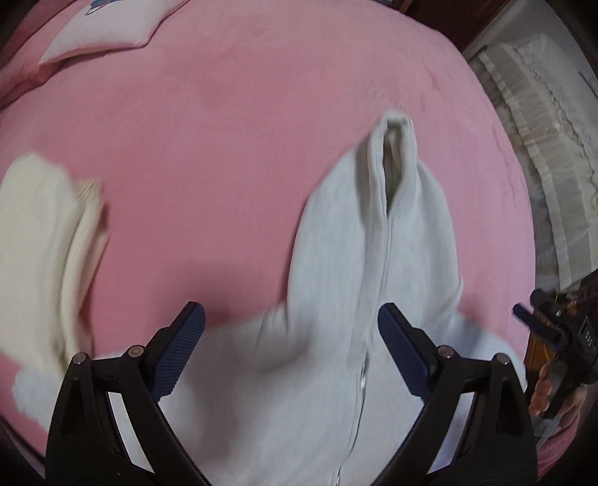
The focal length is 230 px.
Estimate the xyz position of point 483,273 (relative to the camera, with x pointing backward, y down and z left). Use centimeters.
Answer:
(-35.5, 5.8, -38.6)

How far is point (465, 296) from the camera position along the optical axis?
33.1 cm

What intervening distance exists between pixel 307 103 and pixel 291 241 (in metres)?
0.237

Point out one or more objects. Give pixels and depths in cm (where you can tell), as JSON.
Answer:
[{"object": "pink bed", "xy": [224, 131], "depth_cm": 28.8}, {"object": "white lacy cloth", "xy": [542, 131]}, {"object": "light grey zip-up hoodie", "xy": [358, 261], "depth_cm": 27.2}, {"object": "folded cream garment", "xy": [42, 243]}]

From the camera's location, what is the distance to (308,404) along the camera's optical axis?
237mm

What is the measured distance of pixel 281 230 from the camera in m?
0.279

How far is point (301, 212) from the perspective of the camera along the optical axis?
0.287 m

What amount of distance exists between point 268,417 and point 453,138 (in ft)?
2.159

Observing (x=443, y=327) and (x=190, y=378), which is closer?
(x=190, y=378)

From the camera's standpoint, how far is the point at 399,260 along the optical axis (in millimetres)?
281

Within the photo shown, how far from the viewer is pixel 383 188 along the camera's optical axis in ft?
0.877

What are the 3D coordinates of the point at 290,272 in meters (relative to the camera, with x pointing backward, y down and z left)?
(-0.251, 0.029, 0.005)

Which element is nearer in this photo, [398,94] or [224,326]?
[224,326]

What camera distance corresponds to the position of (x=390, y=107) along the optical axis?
374mm

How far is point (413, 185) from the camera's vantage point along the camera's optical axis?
0.914ft

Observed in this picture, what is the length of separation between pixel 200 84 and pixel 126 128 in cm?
14.3

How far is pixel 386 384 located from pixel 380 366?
3.5 centimetres
